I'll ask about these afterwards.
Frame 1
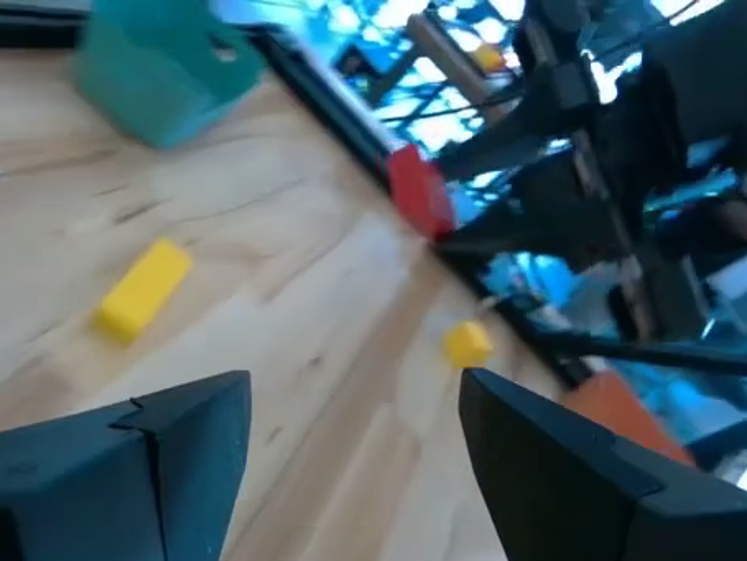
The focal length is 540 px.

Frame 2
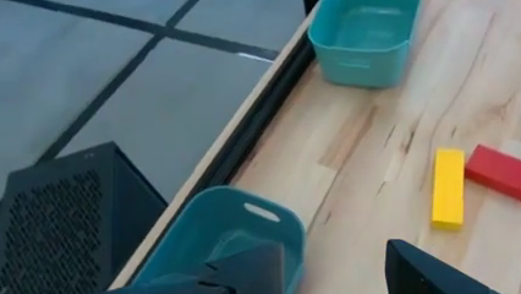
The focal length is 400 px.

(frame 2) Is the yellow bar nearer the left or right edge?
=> Right
